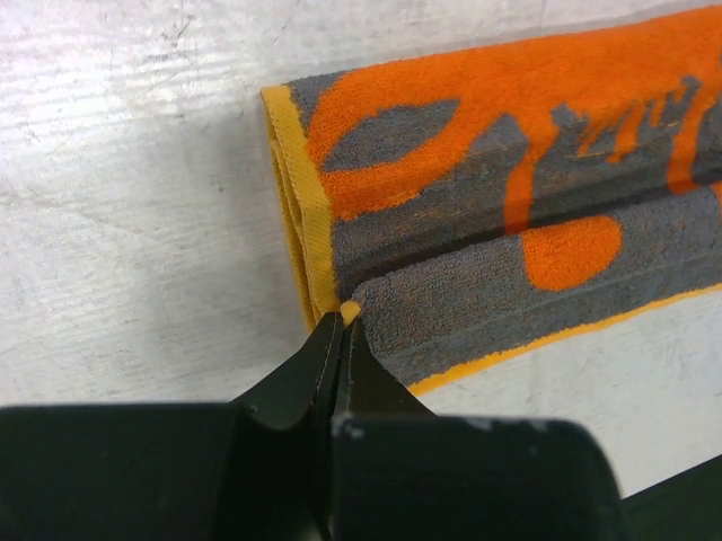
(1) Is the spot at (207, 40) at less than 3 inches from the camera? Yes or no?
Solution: no
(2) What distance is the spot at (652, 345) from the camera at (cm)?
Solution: 25.2 centimetres
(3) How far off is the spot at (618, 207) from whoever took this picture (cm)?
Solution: 19.5 centimetres
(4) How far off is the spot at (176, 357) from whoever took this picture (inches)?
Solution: 6.5 inches
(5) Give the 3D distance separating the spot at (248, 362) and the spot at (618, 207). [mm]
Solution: 173 millimetres
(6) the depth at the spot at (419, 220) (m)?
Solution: 0.167 metres
